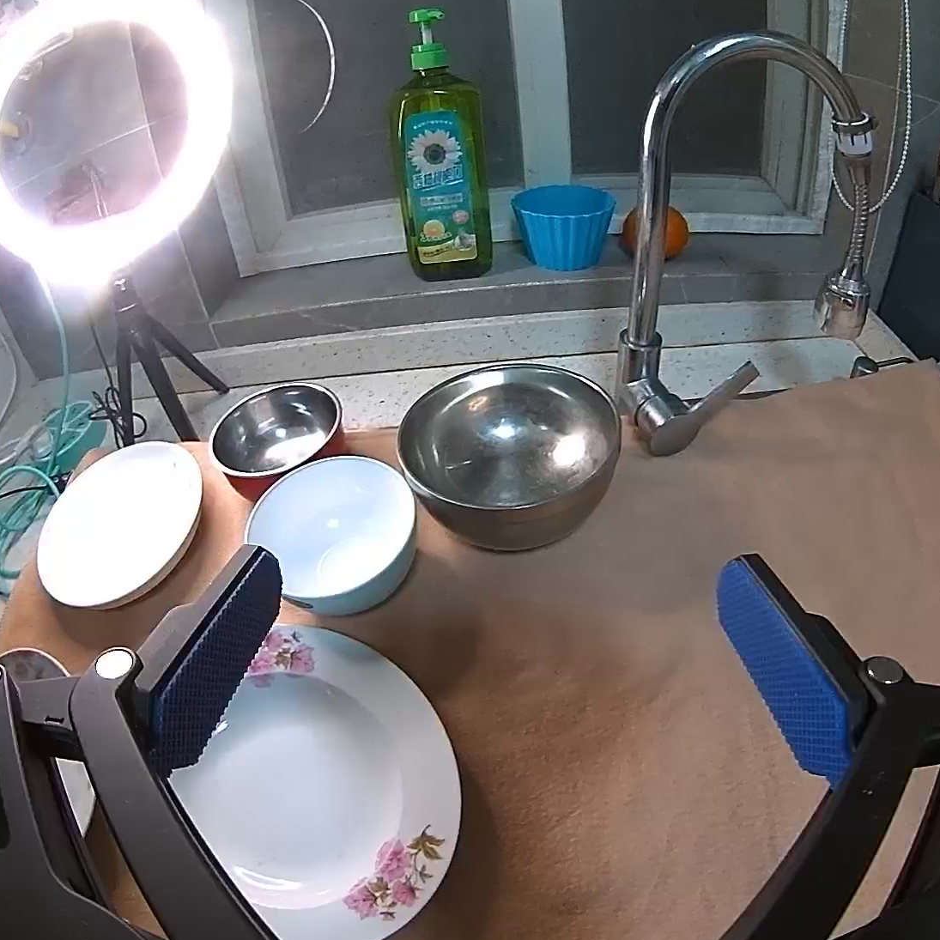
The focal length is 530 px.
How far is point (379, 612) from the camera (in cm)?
30.6
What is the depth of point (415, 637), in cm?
29.1
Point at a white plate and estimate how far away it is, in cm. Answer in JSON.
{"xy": [323, 791], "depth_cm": 21.3}
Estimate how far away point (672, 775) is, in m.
0.214
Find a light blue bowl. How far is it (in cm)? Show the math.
Location: (561, 221)
Endpoints: (519, 227), (609, 227)
Size in the image = 609 − 519 = 90 px
Physical size ≈ 9.0 cm
Depth = focal length × physical size ÷ size in the image = 530 × 9.0 ÷ 90 = 53.0 cm
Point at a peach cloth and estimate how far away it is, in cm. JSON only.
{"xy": [638, 791], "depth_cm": 21.0}
